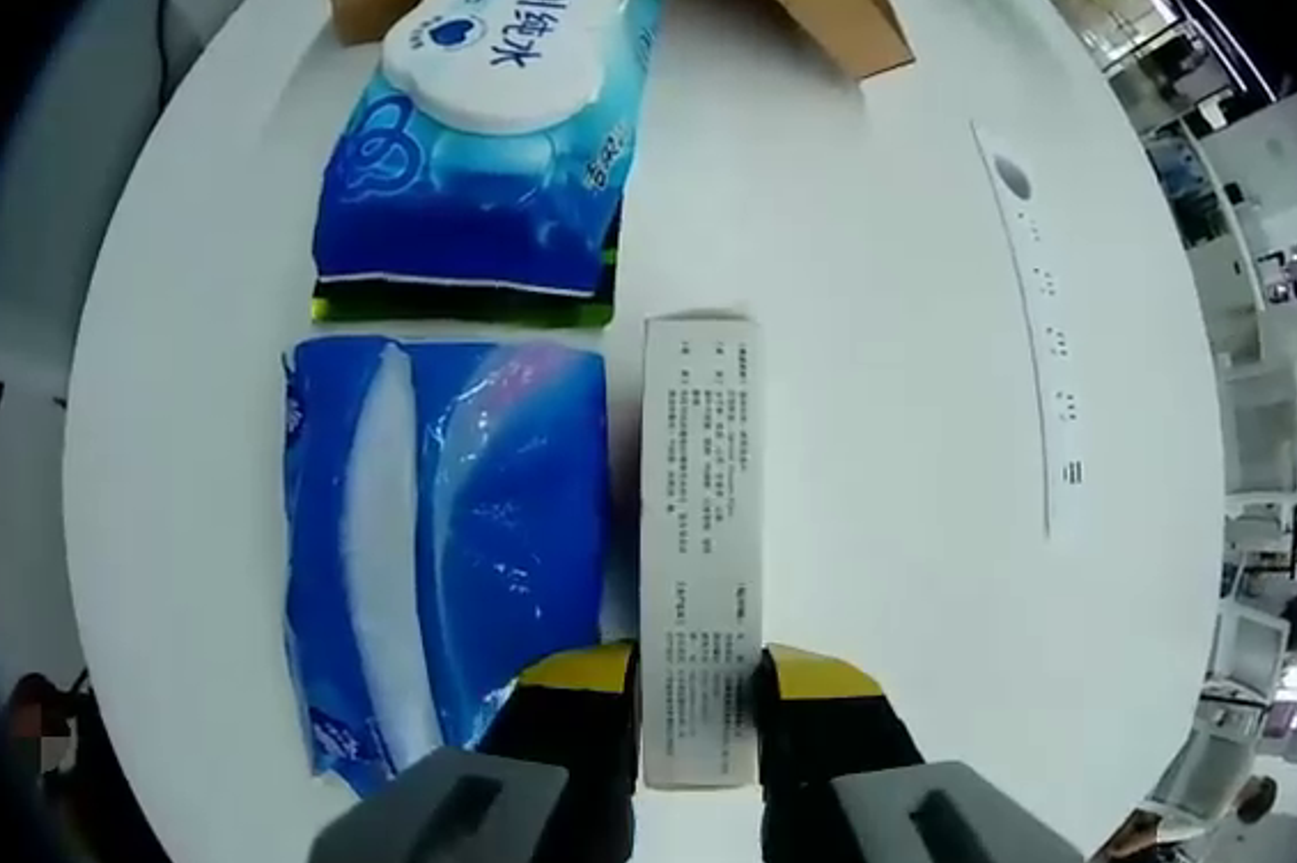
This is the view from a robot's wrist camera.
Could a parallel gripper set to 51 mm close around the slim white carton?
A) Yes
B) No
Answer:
A
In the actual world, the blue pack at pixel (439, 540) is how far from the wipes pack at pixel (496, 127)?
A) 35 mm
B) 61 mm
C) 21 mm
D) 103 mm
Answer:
D
